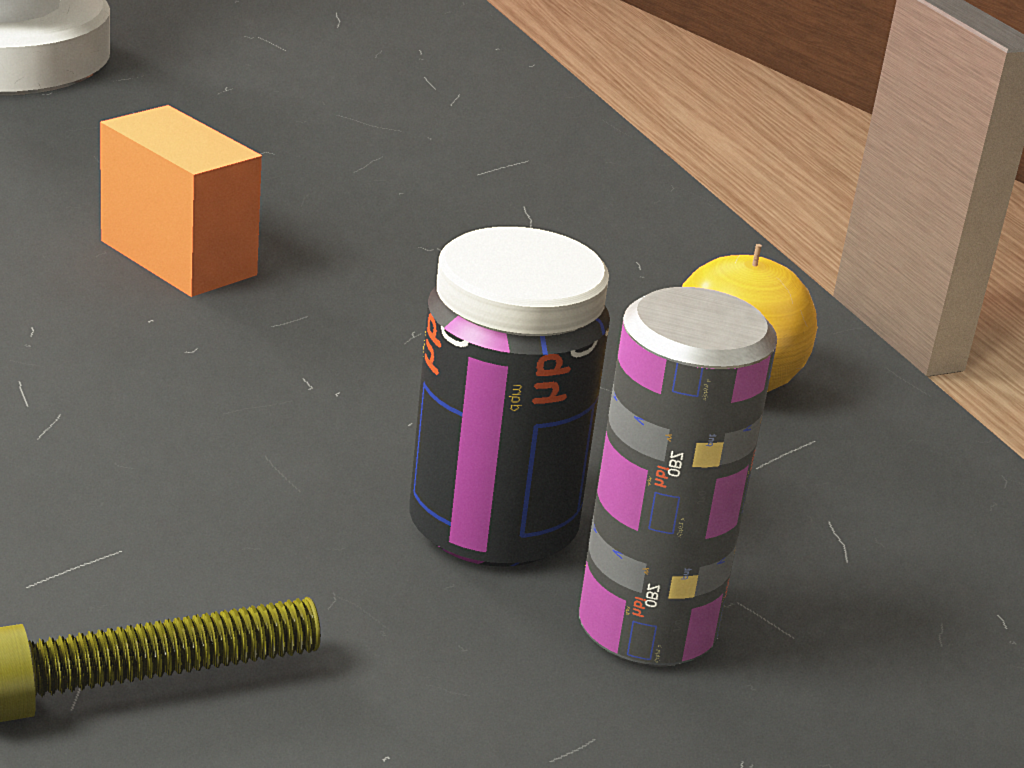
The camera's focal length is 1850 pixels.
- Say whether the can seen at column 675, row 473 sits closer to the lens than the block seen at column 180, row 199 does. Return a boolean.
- true
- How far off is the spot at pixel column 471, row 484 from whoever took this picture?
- approximately 69.8 cm
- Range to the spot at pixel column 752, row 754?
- approximately 64.2 cm
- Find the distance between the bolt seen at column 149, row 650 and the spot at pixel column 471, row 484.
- approximately 14.0 cm
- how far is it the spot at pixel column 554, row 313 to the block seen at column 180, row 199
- approximately 27.3 cm
